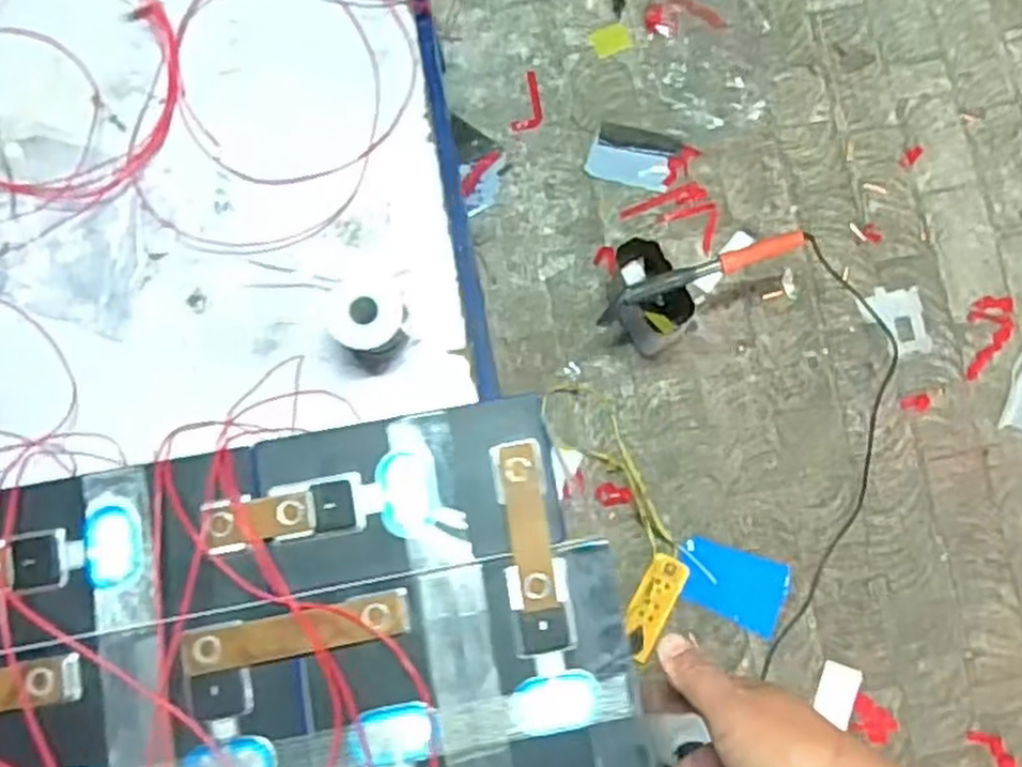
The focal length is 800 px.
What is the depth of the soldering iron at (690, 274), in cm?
118.8
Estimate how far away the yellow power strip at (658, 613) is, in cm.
128.2
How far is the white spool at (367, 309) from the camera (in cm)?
59.3
